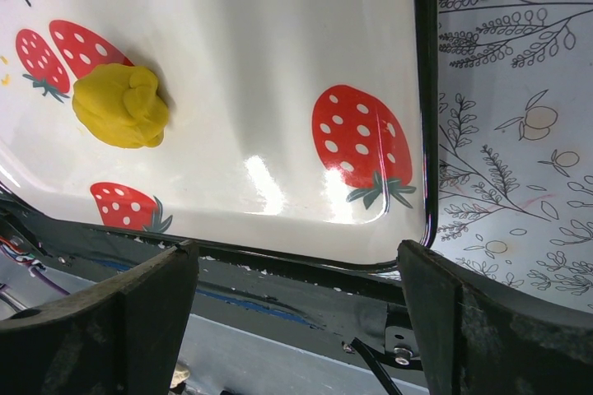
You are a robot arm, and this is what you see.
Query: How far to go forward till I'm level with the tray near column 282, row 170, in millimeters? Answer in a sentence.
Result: Along the gripper's pointing direction, the tray near column 282, row 170 lies ahead of the fingertips by 48 millimeters.
